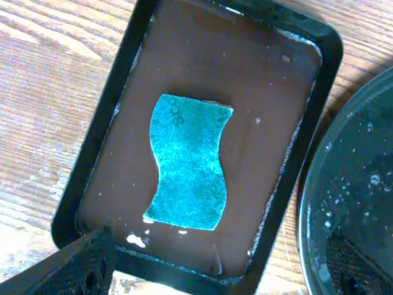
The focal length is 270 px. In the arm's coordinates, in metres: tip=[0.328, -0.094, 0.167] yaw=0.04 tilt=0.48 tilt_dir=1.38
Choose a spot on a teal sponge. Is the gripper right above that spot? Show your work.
Teal sponge: pixel (191, 164)
Going straight down, the gripper lands at: (200, 183)
Error right in the picture ≈ -0.010 m
Error up in the picture ≈ 0.019 m
Picture right, in the arm's axes = (cos(yaw), sin(yaw)) = (cos(0.04), sin(0.04)) = (0.999, 0.040)
Picture up, in the arm's axes = (-sin(yaw), cos(yaw)) = (-0.040, 0.999)
Move = error right × picture right + error up × picture up = -0.010 × (0.999, 0.040) + 0.019 × (-0.040, 0.999) = (-0.011, 0.019) m
New position = tip + move = (0.328, -0.094) + (-0.011, 0.019) = (0.317, -0.075) m
Distance to move = √((-0.011)² + 0.019²) = 0.022 m
Lined up (within 0.02 m)? 0.022 ≥ 0.02, so no
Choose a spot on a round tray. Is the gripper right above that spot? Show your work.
Round tray: pixel (390, 180)
Going straight down, the gripper lands at: (200, 183)
Error right in the picture ≈ 0.203 m
Error up in the picture ≈ 0.003 m
Picture right, in the arm's axes = (cos(yaw), sin(yaw)) = (cos(0.04), sin(0.04)) = (0.999, 0.040)
Picture up, in the arm's axes = (-sin(yaw), cos(yaw)) = (-0.040, 0.999)
Move = error right × picture right + error up × picture up = 0.203 × (0.999, 0.040) + 0.003 × (-0.040, 0.999) = (0.203, 0.011) m
New position = tip + move = (0.328, -0.094) + (0.203, 0.011) = (0.531, -0.083) m
Distance to move = √(0.203² + 0.011²) = 0.203 m
Lined up (within 0.02 m)? 0.203 ≥ 0.02, so no
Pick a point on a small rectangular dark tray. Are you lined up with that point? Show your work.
Small rectangular dark tray: pixel (286, 97)
Going straight down, the gripper lands at: (200, 183)
Error right in the picture ≈ 0.085 m
Error up in the picture ≈ 0.087 m
Picture right, in the arm's axes = (cos(yaw), sin(yaw)) = (cos(0.04), sin(0.04)) = (0.999, 0.040)
Picture up, in the arm's axes = (-sin(yaw), cos(yaw)) = (-0.040, 0.999)
Move = error right × picture right + error up × picture up = 0.085 × (0.999, 0.040) + 0.087 × (-0.040, 0.999) = (0.081, 0.090) m
New position = tip + move = (0.328, -0.094) + (0.081, 0.090) = (0.409, -0.004) m
Distance to move = √(0.081² + 0.090²) = 0.121 m
Lined up (within 0.02 m)? 0.121 ≥ 0.02, so no
